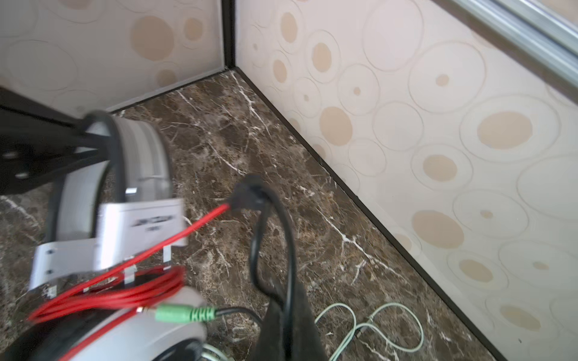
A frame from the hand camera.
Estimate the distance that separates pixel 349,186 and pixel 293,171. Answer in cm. approx. 18.0 centimetres
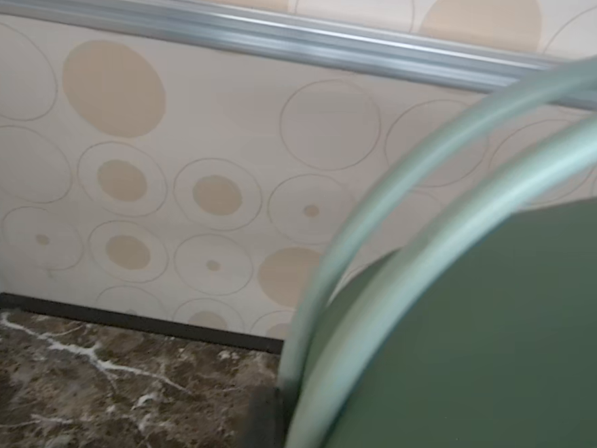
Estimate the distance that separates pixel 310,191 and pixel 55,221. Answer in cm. approx. 32.6 centimetres
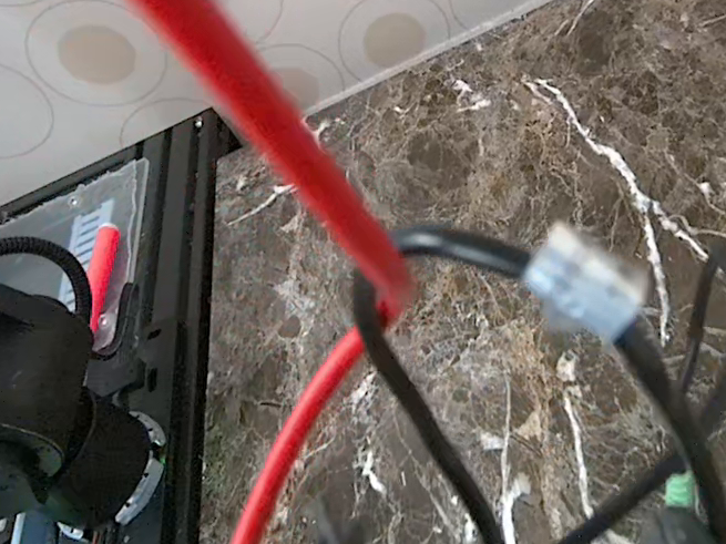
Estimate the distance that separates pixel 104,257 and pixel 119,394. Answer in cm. approx. 12.6 centimetres
